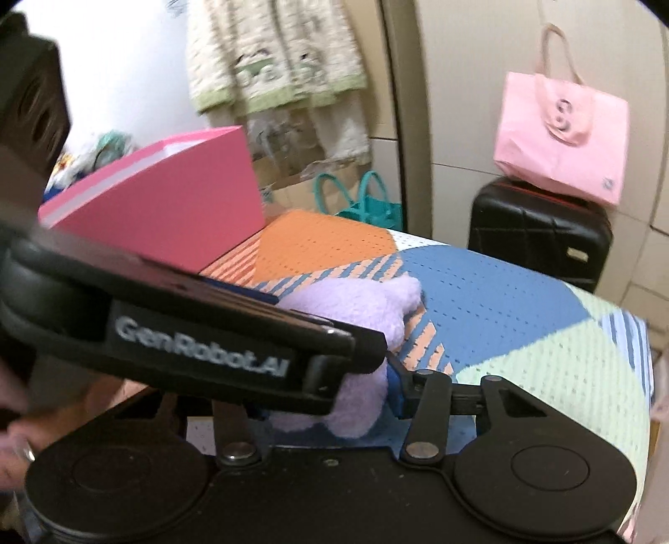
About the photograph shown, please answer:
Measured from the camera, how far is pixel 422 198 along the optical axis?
1.07 m

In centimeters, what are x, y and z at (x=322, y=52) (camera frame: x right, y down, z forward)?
(-2.2, -75.3, 77.4)

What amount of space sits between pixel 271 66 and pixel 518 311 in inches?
34.46

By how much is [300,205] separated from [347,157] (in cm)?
27.2

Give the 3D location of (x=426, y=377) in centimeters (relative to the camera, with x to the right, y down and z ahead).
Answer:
(3.3, 2.9, 10.0)

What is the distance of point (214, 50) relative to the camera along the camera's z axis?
601 mm

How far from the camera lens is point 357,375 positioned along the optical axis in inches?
4.41

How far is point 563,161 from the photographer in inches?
18.67

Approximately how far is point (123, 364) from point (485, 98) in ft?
2.91

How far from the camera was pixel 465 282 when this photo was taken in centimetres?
20.6

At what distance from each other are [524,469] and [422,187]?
112.5 centimetres

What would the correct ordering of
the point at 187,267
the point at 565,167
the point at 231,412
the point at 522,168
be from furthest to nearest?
the point at 522,168 > the point at 565,167 > the point at 187,267 > the point at 231,412

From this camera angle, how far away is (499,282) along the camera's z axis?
0.20 m

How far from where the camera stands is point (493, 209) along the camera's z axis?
0.60m

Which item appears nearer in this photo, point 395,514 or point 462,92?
point 395,514

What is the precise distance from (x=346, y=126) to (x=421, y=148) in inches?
10.88

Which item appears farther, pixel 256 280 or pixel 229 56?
pixel 229 56

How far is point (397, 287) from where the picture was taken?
0.554 feet

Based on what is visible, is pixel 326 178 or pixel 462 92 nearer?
pixel 462 92

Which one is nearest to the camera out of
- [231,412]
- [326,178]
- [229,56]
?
[231,412]

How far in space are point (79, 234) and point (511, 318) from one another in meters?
0.30

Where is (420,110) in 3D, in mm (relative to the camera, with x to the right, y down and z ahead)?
(300, -593, 869)

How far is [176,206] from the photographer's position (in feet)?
0.74
